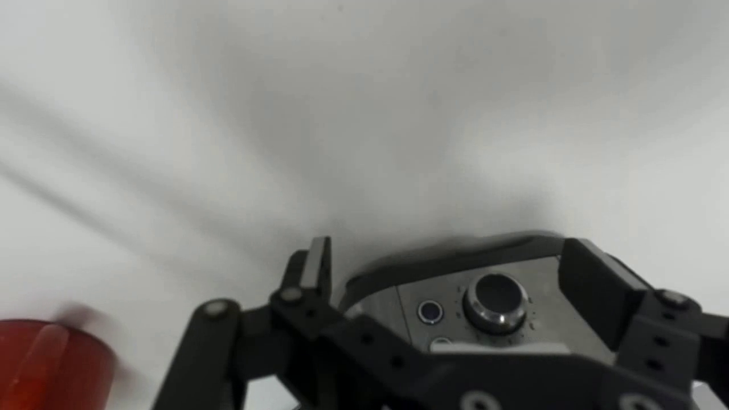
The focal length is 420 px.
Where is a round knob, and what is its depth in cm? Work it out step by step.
Location: (494, 298)
Edges: (463, 303), (524, 303)
Size in the image = 524 - 463 = 61 px
Actual size ≈ 2.1 cm
Depth = focal length * actual size / size in the image = 420 * 2.1 / 61 = 14.5 cm
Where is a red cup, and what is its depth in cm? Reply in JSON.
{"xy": [57, 362], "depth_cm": 19.2}
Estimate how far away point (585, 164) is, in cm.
18.3
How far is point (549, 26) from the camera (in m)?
0.138
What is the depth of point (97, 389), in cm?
20.8
